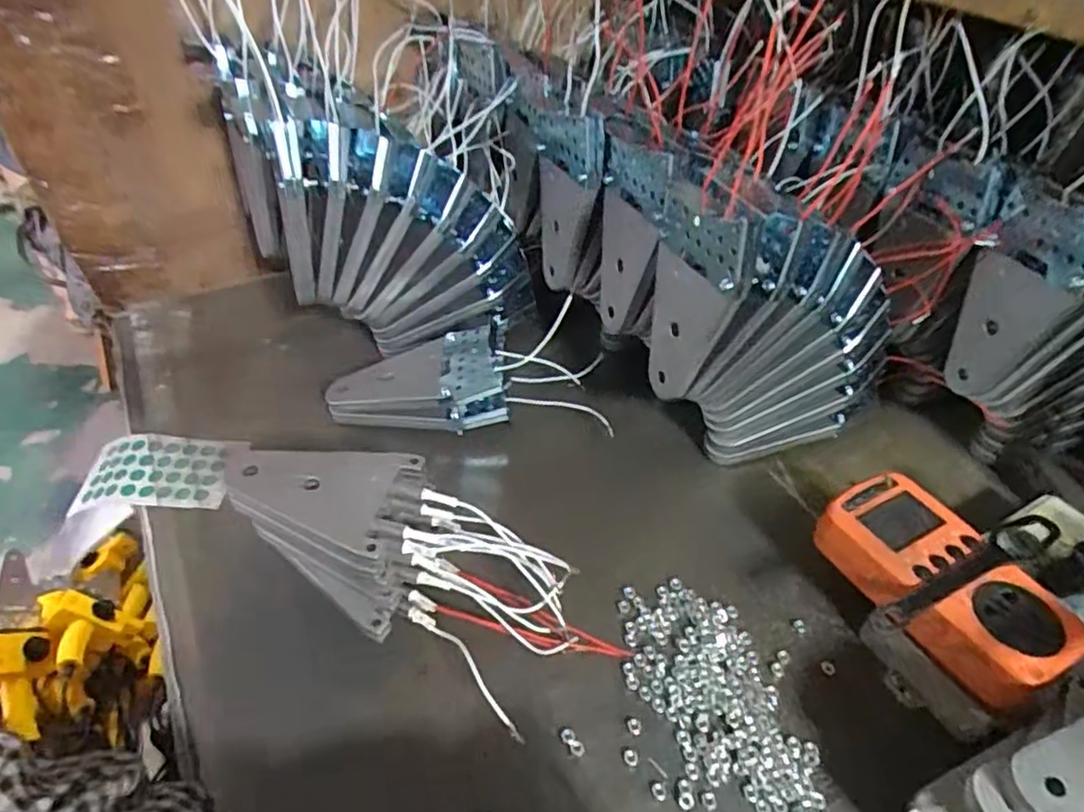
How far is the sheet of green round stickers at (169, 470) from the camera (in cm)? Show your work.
Opposite edges: (67, 515), (248, 444)
Real size ≈ 13.7 cm
Size in the image = sqrt((248 - 67)^2 + (515 - 444)^2) = 194 px
Focal length ≈ 670 px
Depth = focal length * real size / size in the image = 670 * 13.7 / 194 = 47.3 cm
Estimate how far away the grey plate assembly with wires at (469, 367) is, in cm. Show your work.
Opposite edges: (328, 411), (608, 418)
Real size ≈ 20.2 cm
Size in the image = sqrt((608 - 328)^2 + (418 - 411)^2) = 280 px
Depth = focal length * real size / size in the image = 670 * 20.2 / 280 = 48.3 cm
